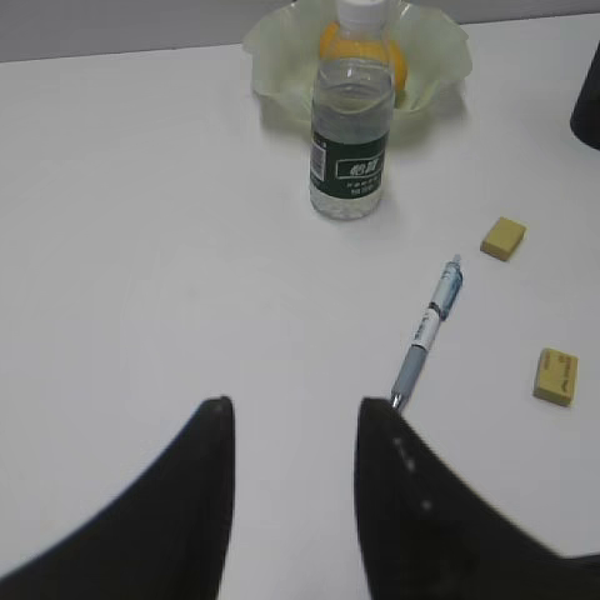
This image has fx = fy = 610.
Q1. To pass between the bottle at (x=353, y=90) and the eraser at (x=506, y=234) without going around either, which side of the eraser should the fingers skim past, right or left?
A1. left

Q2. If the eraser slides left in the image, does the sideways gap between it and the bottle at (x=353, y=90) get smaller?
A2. yes

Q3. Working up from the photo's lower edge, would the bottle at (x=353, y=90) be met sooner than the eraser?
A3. no

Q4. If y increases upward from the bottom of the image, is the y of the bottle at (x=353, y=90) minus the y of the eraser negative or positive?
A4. positive

